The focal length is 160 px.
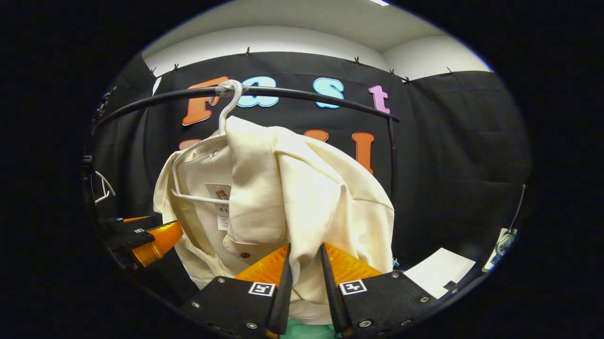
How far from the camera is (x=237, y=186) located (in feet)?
0.553

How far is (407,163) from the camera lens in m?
1.037

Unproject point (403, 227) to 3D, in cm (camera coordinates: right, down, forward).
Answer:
(93.2, 57.9, 109.1)

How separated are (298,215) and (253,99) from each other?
0.848 metres

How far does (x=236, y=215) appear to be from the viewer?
0.159 metres

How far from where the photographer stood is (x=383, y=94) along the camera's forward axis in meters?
0.942

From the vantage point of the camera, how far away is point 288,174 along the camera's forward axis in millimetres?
138

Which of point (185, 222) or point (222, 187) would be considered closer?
point (222, 187)

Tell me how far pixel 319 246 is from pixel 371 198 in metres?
0.078

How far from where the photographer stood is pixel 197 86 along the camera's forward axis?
632mm

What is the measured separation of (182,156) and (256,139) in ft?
0.565

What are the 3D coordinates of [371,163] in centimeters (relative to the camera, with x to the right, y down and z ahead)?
(46.9, -7.2, 96.2)

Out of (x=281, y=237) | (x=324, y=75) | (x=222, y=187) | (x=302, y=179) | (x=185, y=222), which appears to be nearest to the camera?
(x=302, y=179)

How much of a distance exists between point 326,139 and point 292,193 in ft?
2.536

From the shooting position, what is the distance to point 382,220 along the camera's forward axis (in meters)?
0.143

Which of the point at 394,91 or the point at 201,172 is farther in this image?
the point at 394,91

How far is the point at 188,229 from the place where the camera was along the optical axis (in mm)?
261

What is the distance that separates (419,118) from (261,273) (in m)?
1.558

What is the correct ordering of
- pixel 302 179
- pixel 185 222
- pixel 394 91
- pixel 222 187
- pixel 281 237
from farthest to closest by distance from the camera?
1. pixel 394 91
2. pixel 185 222
3. pixel 222 187
4. pixel 281 237
5. pixel 302 179

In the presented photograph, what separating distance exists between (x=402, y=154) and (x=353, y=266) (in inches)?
48.34

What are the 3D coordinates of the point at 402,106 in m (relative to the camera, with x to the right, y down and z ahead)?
(0.883, -0.667, 0.999)

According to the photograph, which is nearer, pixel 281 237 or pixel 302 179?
pixel 302 179

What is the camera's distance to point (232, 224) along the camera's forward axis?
0.532 feet
